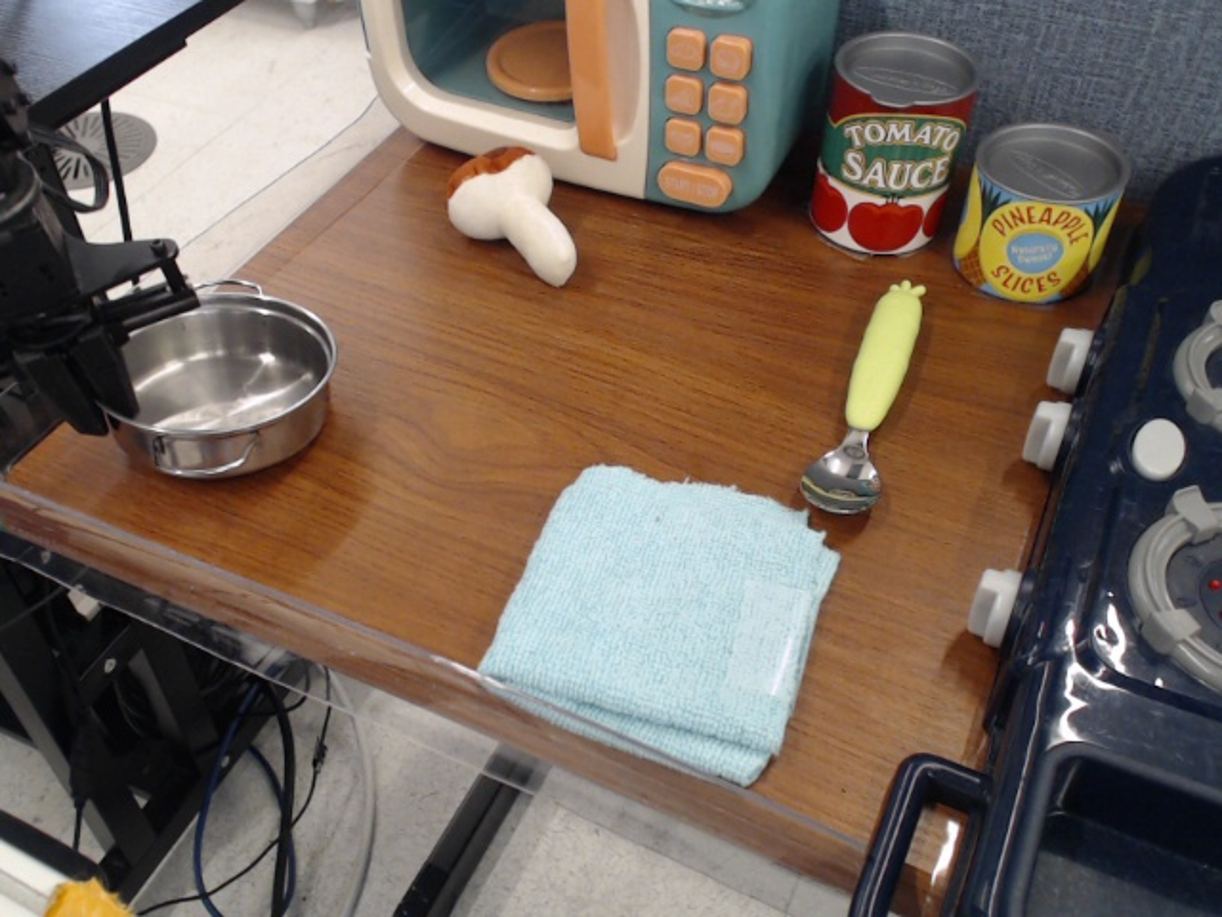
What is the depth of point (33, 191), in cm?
38.8
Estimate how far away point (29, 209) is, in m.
0.387
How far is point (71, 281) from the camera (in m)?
0.417
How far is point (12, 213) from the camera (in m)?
0.382
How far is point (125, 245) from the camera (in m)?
0.437
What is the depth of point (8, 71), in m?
0.388
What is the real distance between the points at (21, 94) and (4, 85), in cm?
2.1
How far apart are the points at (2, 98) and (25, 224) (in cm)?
4.3
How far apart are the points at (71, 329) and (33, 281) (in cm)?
3.0
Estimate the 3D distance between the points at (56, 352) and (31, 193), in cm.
7.3
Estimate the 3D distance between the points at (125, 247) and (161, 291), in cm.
2.1
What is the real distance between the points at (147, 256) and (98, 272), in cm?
1.8
